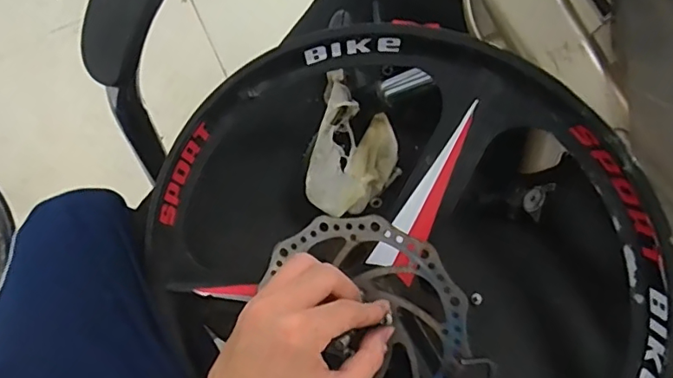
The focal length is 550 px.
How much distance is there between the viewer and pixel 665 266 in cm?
35.2

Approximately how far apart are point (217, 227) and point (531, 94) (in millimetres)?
294

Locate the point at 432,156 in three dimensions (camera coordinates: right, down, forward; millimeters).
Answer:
(70, -24, 403)

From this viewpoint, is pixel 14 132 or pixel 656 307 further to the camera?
pixel 14 132

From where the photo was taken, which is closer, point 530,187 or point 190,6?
point 530,187

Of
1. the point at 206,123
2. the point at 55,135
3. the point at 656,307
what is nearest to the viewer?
the point at 656,307

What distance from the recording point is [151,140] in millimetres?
498

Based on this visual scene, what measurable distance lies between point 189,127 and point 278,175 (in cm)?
10.0

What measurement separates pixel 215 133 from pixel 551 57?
27.2 centimetres

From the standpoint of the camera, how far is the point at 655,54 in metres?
0.380

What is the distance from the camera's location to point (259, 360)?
29.7 centimetres

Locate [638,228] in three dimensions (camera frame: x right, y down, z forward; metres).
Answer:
(0.198, 0.026, 0.359)

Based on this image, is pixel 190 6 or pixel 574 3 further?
pixel 190 6

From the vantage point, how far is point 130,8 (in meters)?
0.374

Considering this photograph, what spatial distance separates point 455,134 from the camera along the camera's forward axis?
393 mm

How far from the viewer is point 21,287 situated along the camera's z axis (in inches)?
18.44

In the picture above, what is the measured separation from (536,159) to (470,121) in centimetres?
10.3

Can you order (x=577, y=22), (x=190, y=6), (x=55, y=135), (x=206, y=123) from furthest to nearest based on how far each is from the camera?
(x=190, y=6) > (x=55, y=135) > (x=206, y=123) > (x=577, y=22)

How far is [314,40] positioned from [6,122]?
87.8 centimetres

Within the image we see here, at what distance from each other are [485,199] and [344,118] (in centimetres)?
14.6

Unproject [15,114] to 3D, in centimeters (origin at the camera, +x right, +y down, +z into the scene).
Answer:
(-61.1, -14.1, 104.3)

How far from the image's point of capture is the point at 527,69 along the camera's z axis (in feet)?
1.211

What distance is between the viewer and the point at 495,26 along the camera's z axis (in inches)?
17.58
